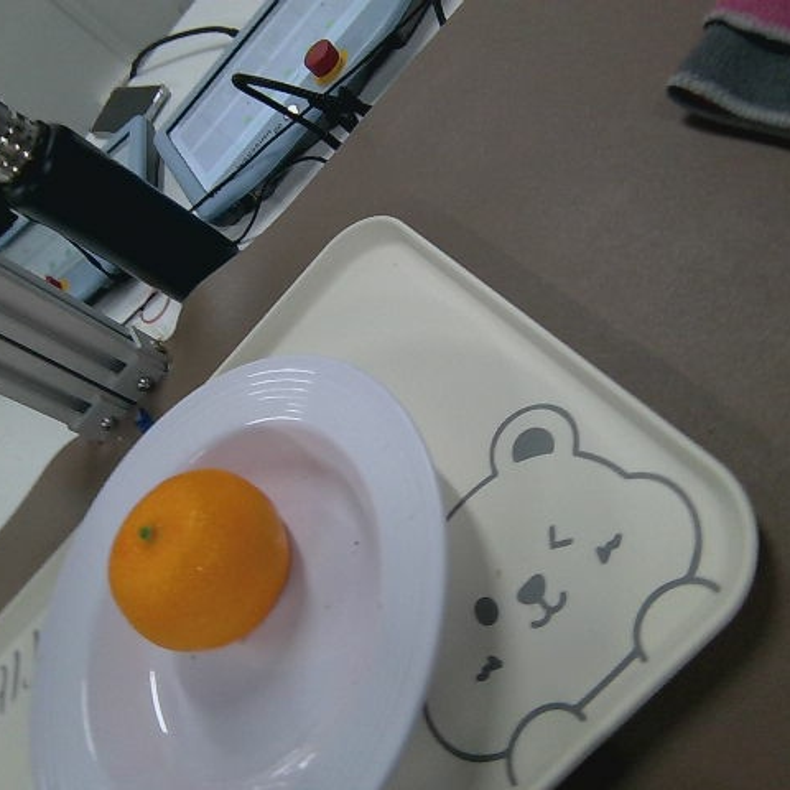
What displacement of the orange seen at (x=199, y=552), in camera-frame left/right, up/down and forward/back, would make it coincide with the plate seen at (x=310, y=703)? 4.4 cm to the right; 5.9 cm down; 0.4 cm back
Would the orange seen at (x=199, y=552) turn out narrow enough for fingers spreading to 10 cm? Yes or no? yes
